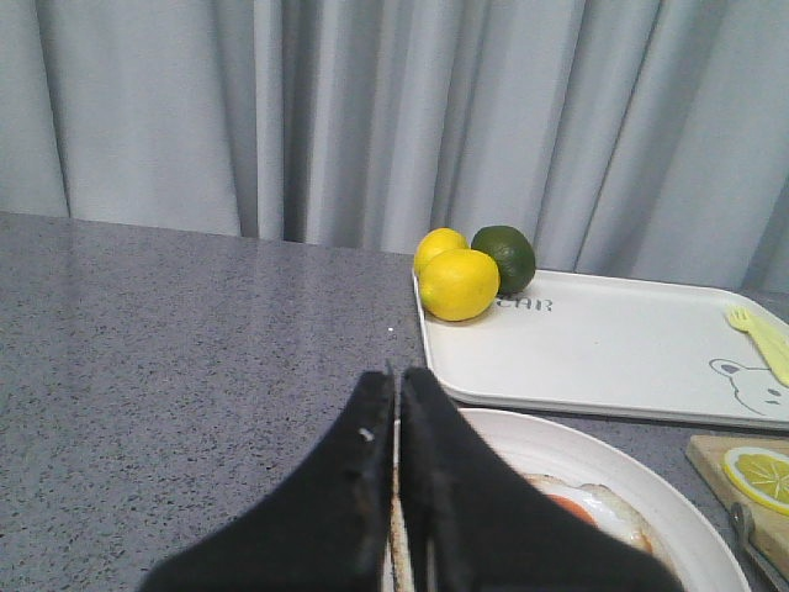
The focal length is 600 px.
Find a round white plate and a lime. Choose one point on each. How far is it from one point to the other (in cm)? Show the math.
Round white plate: at (535, 444), depth ≈ 37.3 cm
Lime: at (506, 243), depth ≈ 60.3 cm
Difference in the image plane ≈ 13.5 cm
Depth difference = 60.3 - 37.3 = 23.0 cm
Straight-line distance = sqrt(difference in the image plane^2 + depth difference^2) = sqrt(13.5^2 + 23.0^2) = 26.7 cm
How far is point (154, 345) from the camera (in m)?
0.462
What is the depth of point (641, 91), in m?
0.670
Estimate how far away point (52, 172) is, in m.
0.682
